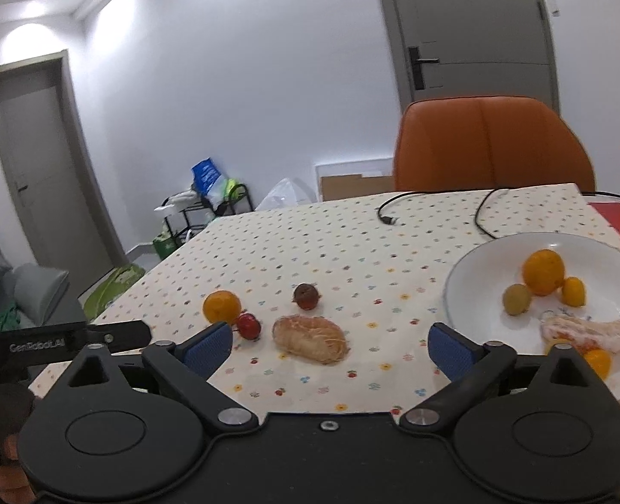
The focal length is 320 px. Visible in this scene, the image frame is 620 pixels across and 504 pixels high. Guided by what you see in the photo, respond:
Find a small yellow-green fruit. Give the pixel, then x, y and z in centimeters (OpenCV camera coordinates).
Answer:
(516, 299), at (16.5, 3.9, 21.7)

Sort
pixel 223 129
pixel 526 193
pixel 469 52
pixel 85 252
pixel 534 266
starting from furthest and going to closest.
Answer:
pixel 85 252 → pixel 223 129 → pixel 469 52 → pixel 526 193 → pixel 534 266

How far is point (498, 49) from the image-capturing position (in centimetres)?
115.7

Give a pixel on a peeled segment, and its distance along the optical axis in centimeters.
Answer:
(591,334), 15.3 centimeters

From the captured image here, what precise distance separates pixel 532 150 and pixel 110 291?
106.18 inches

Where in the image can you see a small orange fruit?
(573,291)

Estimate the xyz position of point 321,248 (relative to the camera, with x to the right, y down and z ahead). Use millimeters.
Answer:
(15, -5, 426)

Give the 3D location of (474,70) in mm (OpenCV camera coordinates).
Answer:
(813, -916, 1261)

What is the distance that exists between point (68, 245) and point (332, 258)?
2644mm

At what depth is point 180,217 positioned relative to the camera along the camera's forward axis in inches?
88.72

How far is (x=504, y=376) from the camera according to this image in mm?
70

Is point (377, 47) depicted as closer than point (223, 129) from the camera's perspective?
Yes

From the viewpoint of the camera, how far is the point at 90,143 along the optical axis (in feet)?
7.042

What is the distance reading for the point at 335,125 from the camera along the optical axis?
5.429 feet

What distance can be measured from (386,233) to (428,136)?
28.6 centimetres

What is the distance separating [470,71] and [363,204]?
4.310 ft

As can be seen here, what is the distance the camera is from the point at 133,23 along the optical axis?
1629mm

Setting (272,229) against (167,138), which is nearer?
(272,229)

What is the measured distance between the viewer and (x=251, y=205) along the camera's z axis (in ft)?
6.738

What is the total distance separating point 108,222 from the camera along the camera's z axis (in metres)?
2.349
